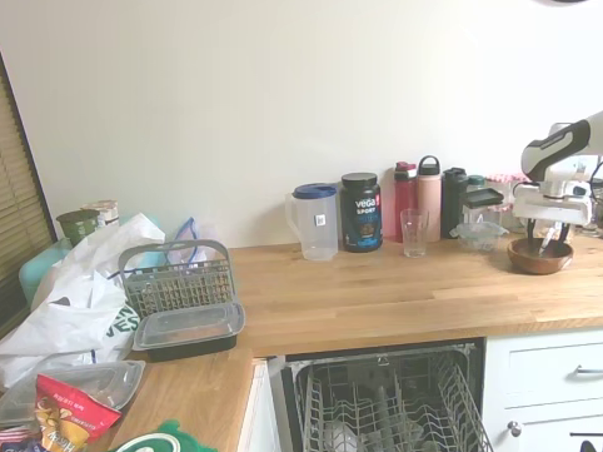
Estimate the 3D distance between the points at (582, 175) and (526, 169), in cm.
12.9
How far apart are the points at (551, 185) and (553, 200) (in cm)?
5.4
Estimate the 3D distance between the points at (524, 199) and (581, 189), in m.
0.14
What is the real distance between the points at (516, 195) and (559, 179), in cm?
17.1
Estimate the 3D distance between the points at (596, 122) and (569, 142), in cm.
6.5
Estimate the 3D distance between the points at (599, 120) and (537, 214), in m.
0.39
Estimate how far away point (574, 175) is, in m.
1.16
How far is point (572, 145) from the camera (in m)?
1.02
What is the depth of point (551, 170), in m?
1.14
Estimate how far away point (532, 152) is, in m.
1.15
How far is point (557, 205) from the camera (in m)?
1.31
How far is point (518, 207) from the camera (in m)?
1.34
